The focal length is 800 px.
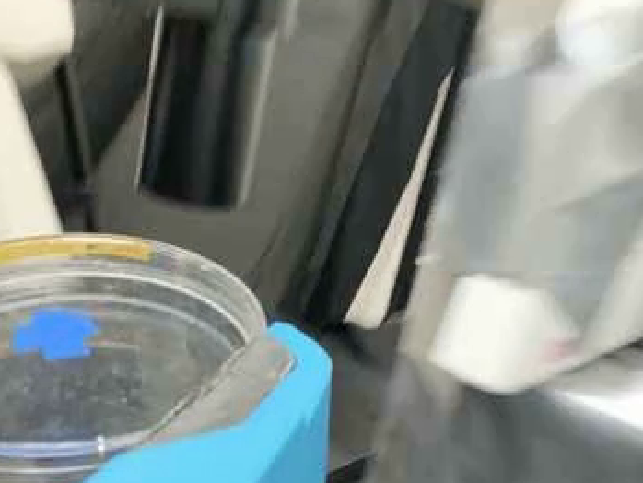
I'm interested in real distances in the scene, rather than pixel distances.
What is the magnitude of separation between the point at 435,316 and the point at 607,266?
51 mm

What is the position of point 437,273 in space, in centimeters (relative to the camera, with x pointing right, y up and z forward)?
(3.2, -0.9, 21.9)

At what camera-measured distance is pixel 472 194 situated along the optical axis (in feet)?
0.663

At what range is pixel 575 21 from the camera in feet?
0.638

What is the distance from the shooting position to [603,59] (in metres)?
0.189

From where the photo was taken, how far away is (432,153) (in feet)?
3.776

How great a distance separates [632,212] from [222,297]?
102 mm

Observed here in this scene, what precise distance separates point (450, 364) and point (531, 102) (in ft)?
0.217

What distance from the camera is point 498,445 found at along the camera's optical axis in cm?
21.0

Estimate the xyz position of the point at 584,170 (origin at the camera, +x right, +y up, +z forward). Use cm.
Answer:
(6.1, 1.6, 18.9)

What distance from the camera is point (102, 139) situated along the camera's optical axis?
105.8cm

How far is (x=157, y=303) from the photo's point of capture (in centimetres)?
15.1

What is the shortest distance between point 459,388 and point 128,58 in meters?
0.903

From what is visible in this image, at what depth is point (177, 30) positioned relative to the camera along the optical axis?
0.303m

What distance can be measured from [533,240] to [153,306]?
91 millimetres

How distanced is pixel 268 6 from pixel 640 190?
0.527ft

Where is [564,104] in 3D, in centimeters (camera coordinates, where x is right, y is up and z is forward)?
(5.7, 3.2, 19.2)

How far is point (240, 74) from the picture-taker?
0.308 metres
